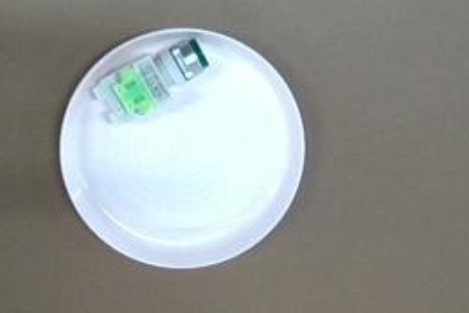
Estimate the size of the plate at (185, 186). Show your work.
Physical size ~ 18.5 cm
Opposite edges: (60, 148), (304, 148)
Size in pixels = 304 - 60 = 244 px
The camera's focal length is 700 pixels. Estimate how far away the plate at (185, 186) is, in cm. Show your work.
Depth = focal length * physical size / size in pixels = 700 * 18.5 / 244 = 53.1 cm
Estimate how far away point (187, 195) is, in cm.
54.8
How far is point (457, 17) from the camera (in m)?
0.531
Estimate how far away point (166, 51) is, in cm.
50.2
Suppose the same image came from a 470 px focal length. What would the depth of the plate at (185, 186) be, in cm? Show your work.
Depth = focal length * physical size / size in pixels = 470 * 18.5 / 244 = 35.6 cm
